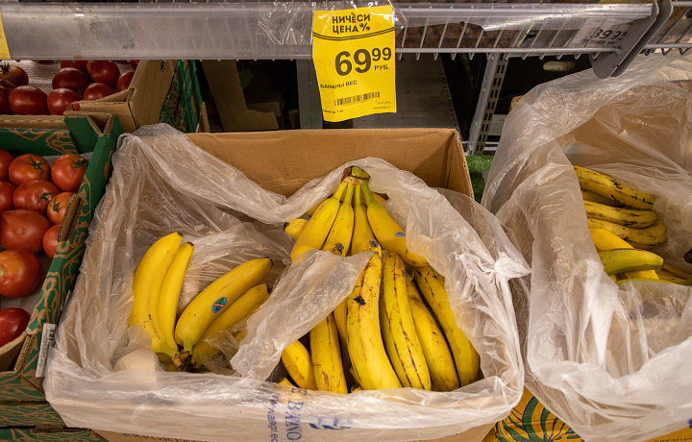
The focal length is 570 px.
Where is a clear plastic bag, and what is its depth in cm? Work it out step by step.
Pixel: (290, 309)
Edges: (71, 298), (513, 317)
Apparent size = √((513 - 71)² + (317 - 298)²) = 442 px
Real size ≈ 51.8 cm
Depth = focal length · real size / apparent size = 570 · 51.8 / 442 = 66.8 cm
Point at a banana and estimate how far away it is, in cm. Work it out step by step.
Pixel: (368, 331)
Edges: (373, 254), (373, 389)
Apparent size = 389 - 254 = 135 px
Real size ≈ 15.6 cm
Depth = focal length · real size / apparent size = 570 · 15.6 / 135 = 65.9 cm
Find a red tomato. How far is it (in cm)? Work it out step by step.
Pixel: (35, 195)
Edges: (12, 202), (59, 189)
Apparent size = √((59 - 12)² + (202 - 189)²) = 49 px
Real size ≈ 6.9 cm
Depth = focal length · real size / apparent size = 570 · 6.9 / 49 = 80.3 cm
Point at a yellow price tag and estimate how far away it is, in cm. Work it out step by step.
Pixel: (355, 61)
Edges: (354, 9), (355, 117)
Apparent size = √((355 - 354)² + (117 - 9)²) = 108 px
Real size ≈ 11.8 cm
Depth = focal length · real size / apparent size = 570 · 11.8 / 108 = 62.3 cm
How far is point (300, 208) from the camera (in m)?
0.858
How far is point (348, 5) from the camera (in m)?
0.598
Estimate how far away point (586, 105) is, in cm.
81.1
